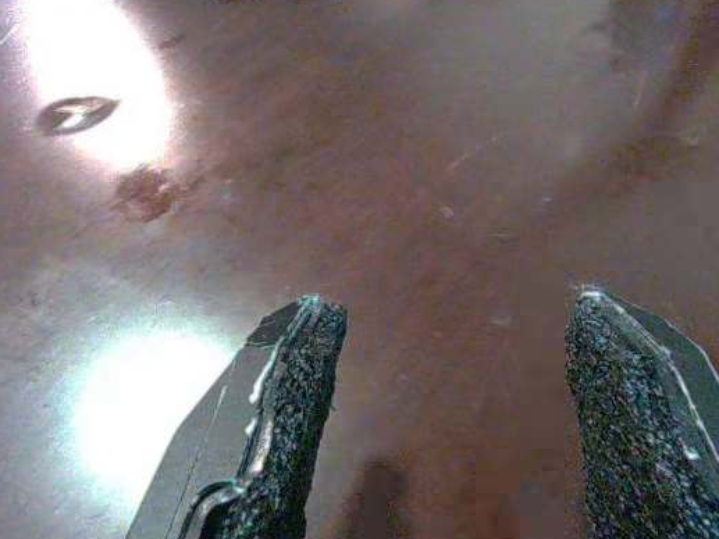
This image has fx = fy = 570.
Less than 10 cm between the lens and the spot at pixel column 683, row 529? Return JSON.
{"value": true}

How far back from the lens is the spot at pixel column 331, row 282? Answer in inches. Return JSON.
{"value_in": 6.2}

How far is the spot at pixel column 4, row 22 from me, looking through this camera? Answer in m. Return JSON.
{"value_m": 0.226}

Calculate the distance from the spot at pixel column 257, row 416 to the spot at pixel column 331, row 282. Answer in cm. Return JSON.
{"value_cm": 8.5}

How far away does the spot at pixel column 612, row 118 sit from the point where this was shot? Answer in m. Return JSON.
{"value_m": 0.203}

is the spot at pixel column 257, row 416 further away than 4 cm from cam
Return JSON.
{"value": true}

